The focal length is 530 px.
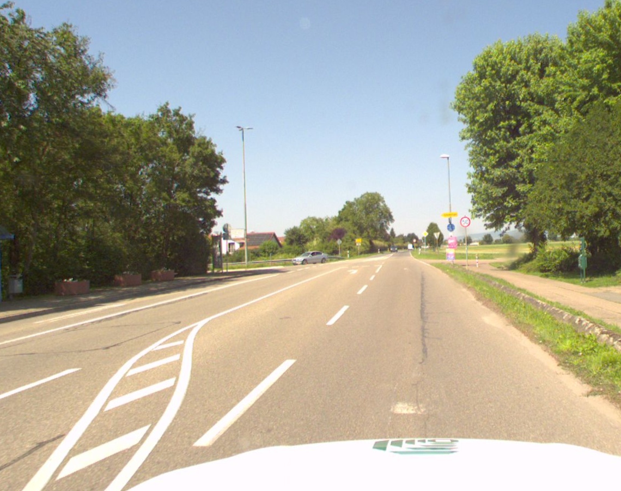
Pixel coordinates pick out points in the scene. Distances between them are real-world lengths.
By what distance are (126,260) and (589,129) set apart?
1003 inches

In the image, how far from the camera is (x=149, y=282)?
29.6 metres

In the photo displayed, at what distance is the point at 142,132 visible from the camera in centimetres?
3253

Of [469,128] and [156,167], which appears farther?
[156,167]

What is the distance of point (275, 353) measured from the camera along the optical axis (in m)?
7.55

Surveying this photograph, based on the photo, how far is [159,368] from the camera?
23.6ft

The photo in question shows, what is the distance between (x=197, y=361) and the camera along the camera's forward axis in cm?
737

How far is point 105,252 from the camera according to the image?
28.1 meters

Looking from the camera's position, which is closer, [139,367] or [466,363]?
[466,363]

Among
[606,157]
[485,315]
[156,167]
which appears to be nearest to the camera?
[485,315]

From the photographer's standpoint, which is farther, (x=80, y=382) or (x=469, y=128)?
(x=469, y=128)

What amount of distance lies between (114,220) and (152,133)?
19.3 feet

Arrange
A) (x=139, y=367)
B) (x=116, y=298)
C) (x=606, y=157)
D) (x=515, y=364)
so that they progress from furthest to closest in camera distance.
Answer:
(x=116, y=298)
(x=606, y=157)
(x=139, y=367)
(x=515, y=364)

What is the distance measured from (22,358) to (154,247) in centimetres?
2994

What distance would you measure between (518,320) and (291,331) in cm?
405

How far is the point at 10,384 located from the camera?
724 cm

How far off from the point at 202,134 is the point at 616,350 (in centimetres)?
3239

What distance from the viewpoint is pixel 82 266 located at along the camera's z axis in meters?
26.5

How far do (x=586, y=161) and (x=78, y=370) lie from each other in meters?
19.0

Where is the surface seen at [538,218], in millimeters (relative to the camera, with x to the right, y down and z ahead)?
(10653, -1247, 22994)

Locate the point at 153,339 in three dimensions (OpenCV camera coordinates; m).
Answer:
(-2.60, 1.61, 9.95)

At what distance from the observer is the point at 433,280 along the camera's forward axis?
64.5ft

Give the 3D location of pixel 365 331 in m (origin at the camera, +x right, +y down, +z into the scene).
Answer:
(1.00, 1.44, 8.95)
